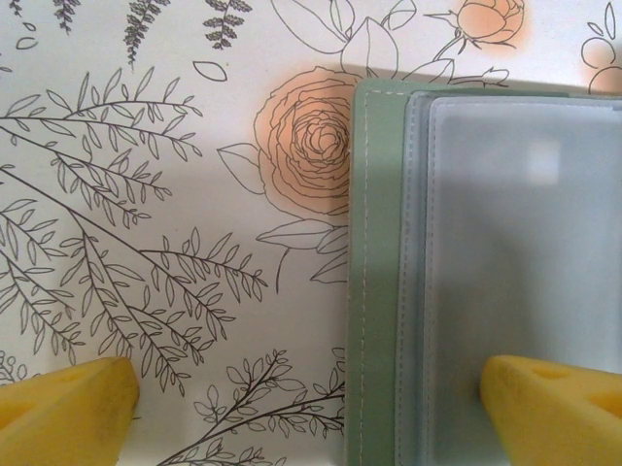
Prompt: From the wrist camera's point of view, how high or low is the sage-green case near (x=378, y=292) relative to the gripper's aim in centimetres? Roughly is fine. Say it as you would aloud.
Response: Two centimetres up.

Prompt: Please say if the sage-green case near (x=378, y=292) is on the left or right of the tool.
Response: Right.

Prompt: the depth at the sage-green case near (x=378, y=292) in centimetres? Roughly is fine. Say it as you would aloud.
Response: Nine centimetres.

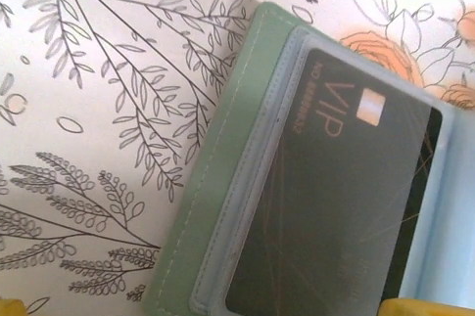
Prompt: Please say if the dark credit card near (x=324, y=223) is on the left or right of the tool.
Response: Right.

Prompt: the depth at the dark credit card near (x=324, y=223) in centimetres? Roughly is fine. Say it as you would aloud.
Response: Twelve centimetres.

